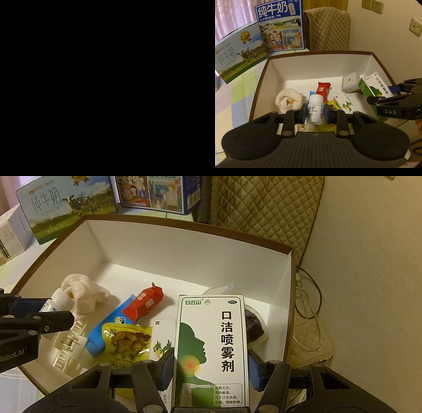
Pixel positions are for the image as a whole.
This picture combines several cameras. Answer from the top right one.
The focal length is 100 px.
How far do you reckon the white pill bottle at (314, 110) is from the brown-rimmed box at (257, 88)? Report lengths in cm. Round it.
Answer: About 14 centimetres apart.
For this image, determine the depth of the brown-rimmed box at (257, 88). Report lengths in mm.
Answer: 190 millimetres or so.
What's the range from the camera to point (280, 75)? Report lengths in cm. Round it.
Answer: Approximately 33 centimetres.
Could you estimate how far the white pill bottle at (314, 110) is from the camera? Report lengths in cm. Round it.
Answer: 14 centimetres or so.
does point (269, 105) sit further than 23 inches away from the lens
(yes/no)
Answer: No
